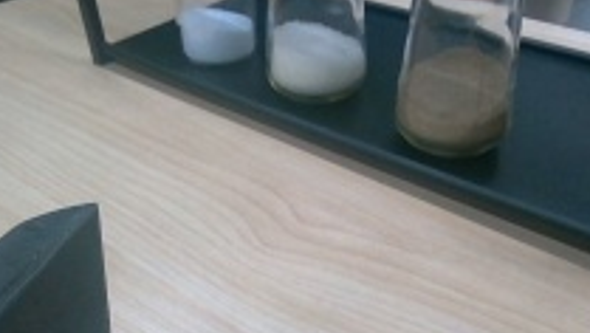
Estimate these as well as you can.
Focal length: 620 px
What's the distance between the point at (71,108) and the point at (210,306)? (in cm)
23.3 cm
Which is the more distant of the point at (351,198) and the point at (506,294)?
the point at (351,198)
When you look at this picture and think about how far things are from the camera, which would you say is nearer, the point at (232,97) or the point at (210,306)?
the point at (210,306)
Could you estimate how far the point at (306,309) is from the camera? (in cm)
26.9 cm
